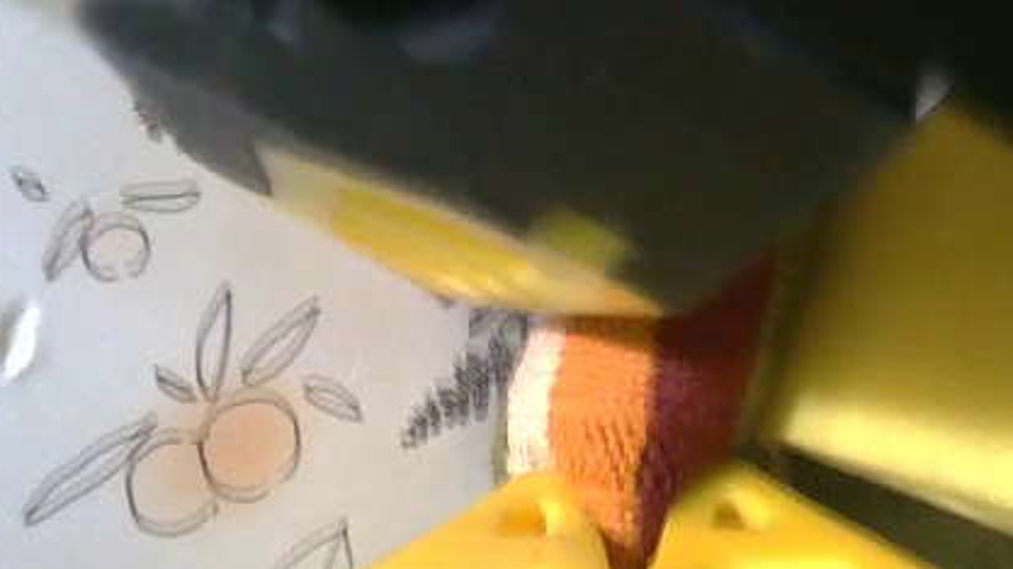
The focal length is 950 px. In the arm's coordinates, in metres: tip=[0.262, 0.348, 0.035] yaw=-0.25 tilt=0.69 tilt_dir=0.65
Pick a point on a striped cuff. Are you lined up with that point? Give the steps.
Striped cuff: pixel (642, 409)
Spot straight below the gripper: (532, 463)
Error right in the image ≈ -0.003 m
Error up in the image ≈ 0.012 m
Image right, in the arm's axes = (cos(yaw), sin(yaw)) = (cos(-0.25), sin(-0.25)) = (0.969, -0.247)
Image up, in the arm's axes = (-sin(yaw), cos(yaw)) = (0.247, 0.969)
Move = error right × image right + error up × image up = -0.003 × (0.969, -0.247) + 0.012 × (0.247, 0.969) = (0.000, 0.012) m
Goal = tip + move = (0.262, 0.348) + (0.000, 0.012) = (0.262, 0.360) m
Length of the move = √(0.000² + 0.012²) = 0.012 m
Lined up (within 0.02 m)? 0.012 < 0.02, so yes
